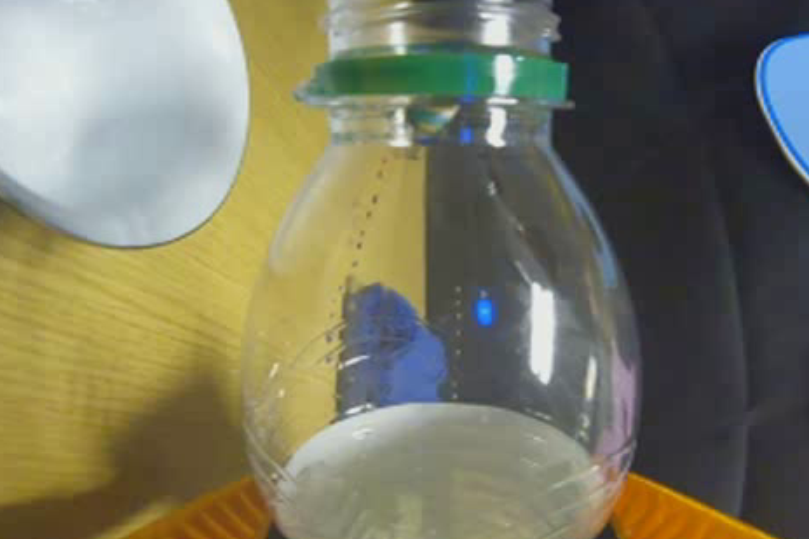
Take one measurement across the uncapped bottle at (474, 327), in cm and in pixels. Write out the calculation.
True size ≈ 6.4 cm
Edges: (246, 327), (635, 327)
Size in the image = 635 - 246 = 389 px
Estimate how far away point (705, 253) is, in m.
0.496
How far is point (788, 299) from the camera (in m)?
0.439
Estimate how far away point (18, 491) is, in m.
0.078
